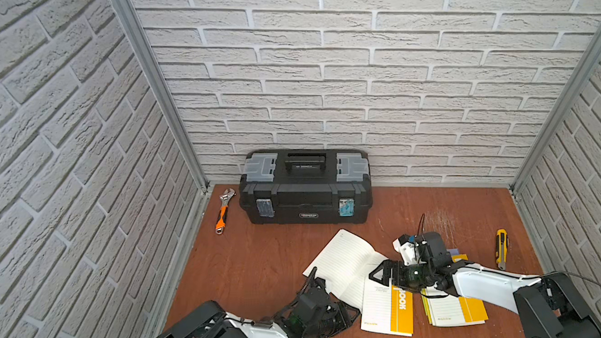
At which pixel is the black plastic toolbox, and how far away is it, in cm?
(277, 186), 98.0 cm
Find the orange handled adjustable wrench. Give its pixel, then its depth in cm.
(221, 219), 110.8 cm
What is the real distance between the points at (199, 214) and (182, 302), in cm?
34.2
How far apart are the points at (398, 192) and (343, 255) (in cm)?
35.8
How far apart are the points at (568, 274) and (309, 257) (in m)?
0.786
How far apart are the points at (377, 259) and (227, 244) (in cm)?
48.1
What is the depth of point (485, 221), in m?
1.131
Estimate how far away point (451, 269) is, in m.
0.704
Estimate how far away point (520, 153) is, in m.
1.164
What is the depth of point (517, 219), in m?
1.143
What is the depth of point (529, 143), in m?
1.132
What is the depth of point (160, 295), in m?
0.997
